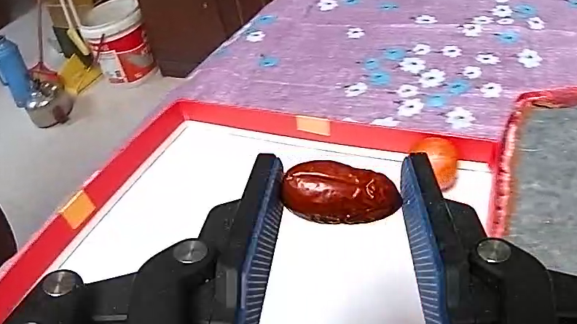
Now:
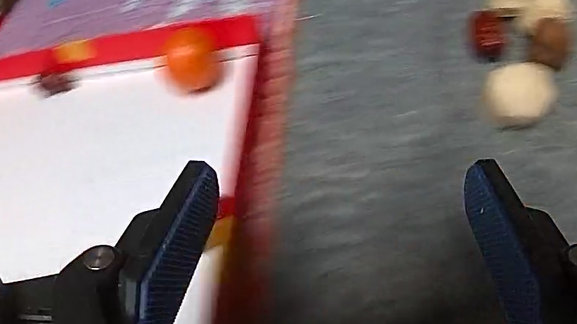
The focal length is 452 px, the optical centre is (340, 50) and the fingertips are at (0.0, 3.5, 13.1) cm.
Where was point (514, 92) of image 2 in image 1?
out of view
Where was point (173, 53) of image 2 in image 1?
[427, 157]
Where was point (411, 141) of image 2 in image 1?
out of view
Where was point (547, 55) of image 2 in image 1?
out of view
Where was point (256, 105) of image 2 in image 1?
[492, 214]
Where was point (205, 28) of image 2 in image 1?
[449, 142]
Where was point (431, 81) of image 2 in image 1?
out of view
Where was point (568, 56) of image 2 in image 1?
out of view
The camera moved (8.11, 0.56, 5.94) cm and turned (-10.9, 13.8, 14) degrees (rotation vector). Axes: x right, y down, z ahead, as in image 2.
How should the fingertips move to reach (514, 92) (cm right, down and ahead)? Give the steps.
Match in image 1: out of view, so can't triangulate
Depth by eye: about 17.8 cm
Right of the camera: about 7.3 cm
Down from the camera: about 1.8 cm
Offset = (right, down, depth) - fingertips = (7.3, 1.8, 17.8) - (0.0, 3.5, 13.1) = (7.3, -1.7, 4.7) cm
Between the fingers? no
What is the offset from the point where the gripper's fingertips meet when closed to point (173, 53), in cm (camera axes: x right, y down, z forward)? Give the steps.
Match in image 1: (427, 157)
Lens distortion: too large to triangulate
Depth by eye: about 22.3 cm
Right of the camera: about -8.7 cm
Down from the camera: about 0.2 cm
Offset = (right, down, depth) - fingertips = (-8.7, 0.2, 22.3) - (0.0, 3.5, 13.1) = (-8.7, -3.3, 9.2) cm
Between the fingers? no
